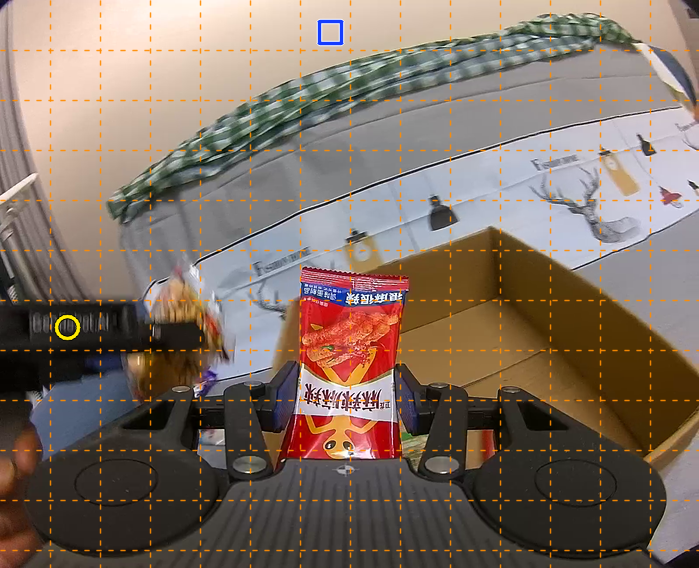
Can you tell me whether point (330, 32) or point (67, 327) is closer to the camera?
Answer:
Point (67, 327)
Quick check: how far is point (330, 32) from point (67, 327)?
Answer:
Approx. 0.871m
